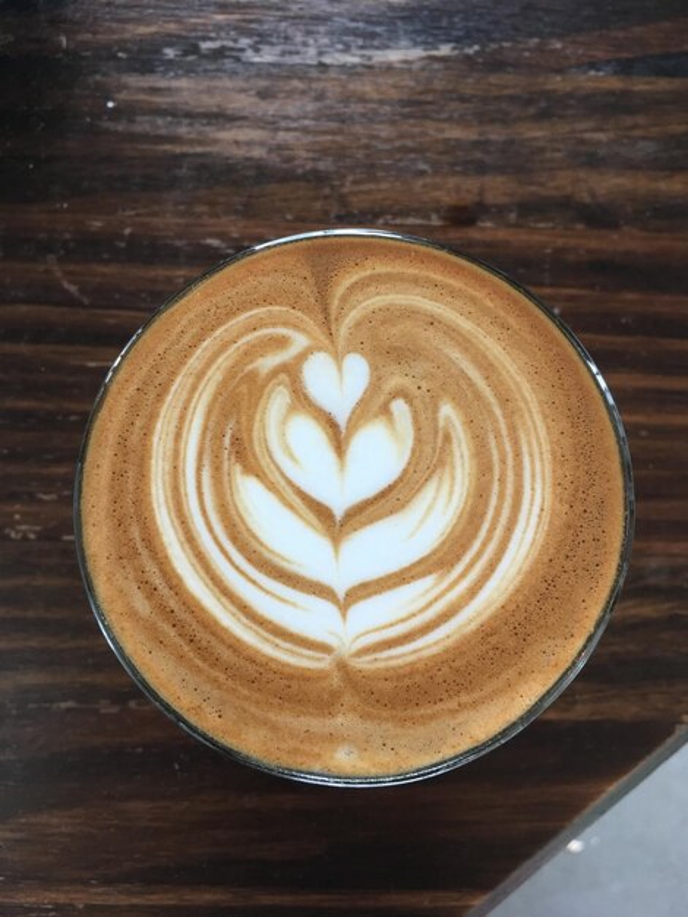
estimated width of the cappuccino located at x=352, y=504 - 86 mm
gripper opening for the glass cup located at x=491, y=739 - 85 mm
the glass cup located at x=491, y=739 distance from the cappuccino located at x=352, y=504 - 42 mm
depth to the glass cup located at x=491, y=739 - 236 mm
